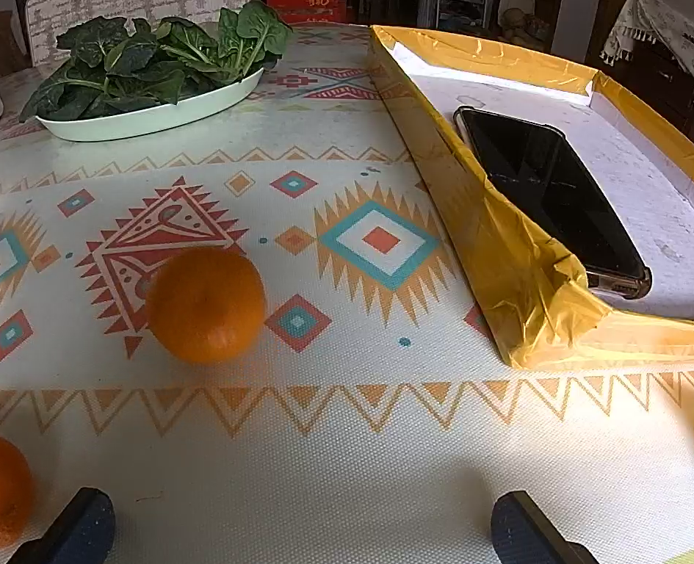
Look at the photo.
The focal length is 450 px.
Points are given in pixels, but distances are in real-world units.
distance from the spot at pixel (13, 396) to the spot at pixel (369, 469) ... 123 millimetres
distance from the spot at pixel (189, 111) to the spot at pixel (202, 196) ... 89 millimetres
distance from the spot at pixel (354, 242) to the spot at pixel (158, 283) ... 85 millimetres
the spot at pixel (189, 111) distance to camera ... 259 millimetres
